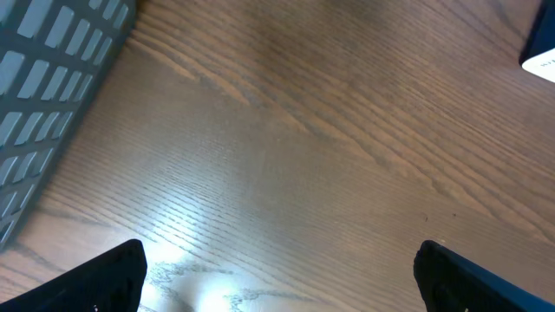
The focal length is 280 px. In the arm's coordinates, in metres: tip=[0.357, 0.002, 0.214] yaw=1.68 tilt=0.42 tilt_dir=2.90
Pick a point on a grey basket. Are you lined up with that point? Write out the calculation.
Grey basket: at (62, 35)
Going straight down, the gripper lands at: (248, 173)
Offset right in the image ≈ -0.125 m
Offset up in the image ≈ 0.105 m
Image right, in the arm's axes = (cos(yaw), sin(yaw)) = (cos(1.68), sin(1.68)) = (-0.109, 0.994)
Image up, in the arm's axes = (-sin(yaw), cos(yaw)) = (-0.994, -0.109)
Move = offset right * image right + offset up * image up = -0.125 * (-0.109, 0.994) + 0.105 * (-0.994, -0.109) = (-0.091, -0.136) m
Target = tip + move = (0.357, 0.002) + (-0.091, -0.136) = (0.266, -0.134) m
Distance to move = sqrt((-0.091)^2 + (-0.136)^2) = 0.164 m
Lined up (within 0.02 m)? 0.164 >= 0.02, so no
